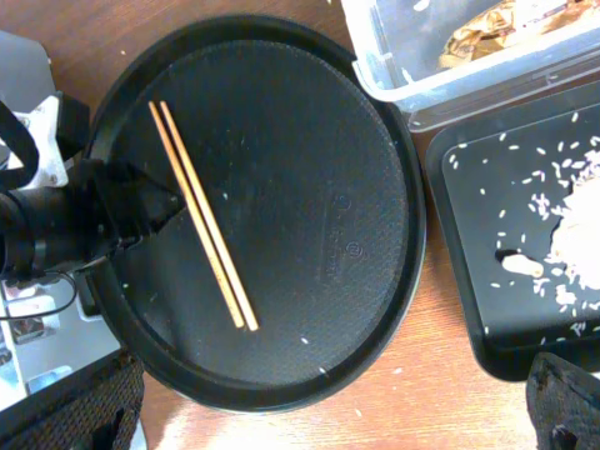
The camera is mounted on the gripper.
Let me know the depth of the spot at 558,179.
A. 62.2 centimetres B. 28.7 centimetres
B
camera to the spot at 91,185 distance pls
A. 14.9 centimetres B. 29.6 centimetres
B
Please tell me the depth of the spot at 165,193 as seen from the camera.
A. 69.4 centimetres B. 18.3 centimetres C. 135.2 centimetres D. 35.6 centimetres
D
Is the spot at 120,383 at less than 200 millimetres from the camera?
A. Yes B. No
A
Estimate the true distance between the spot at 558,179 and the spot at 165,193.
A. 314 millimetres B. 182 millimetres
A
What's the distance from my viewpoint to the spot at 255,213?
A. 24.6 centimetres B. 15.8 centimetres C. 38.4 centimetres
C
